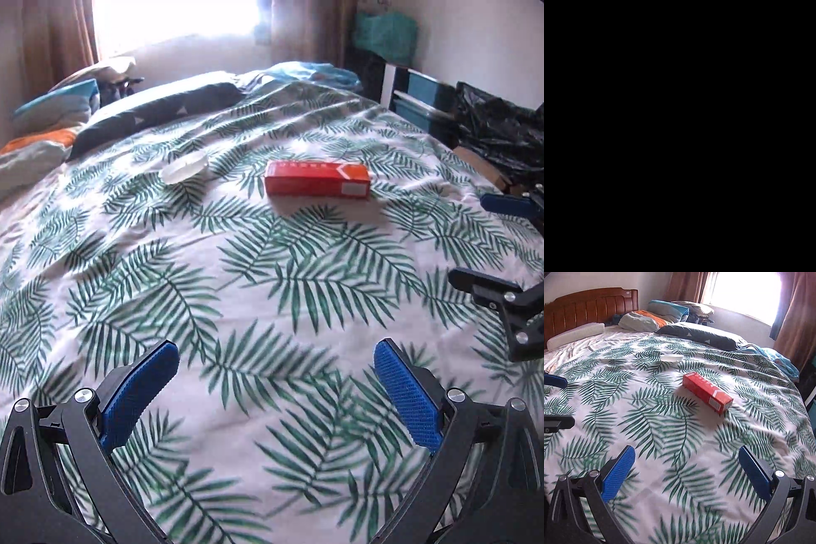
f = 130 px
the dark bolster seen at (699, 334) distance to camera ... 78.5 cm
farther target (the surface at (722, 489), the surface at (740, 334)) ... the surface at (740, 334)
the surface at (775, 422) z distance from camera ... 28.8 cm
